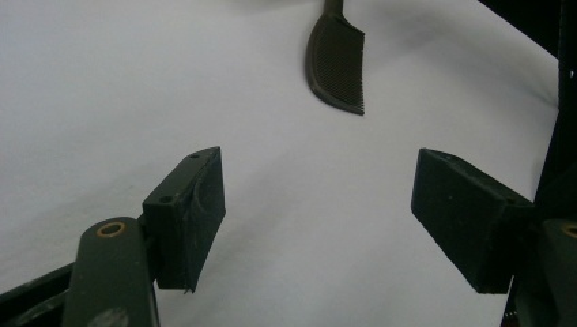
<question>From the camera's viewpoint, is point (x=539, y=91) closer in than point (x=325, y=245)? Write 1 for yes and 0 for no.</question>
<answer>0</answer>
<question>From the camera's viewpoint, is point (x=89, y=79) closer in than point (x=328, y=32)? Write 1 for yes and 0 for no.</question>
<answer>1</answer>
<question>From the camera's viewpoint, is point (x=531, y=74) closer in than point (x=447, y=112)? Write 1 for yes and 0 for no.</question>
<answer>0</answer>
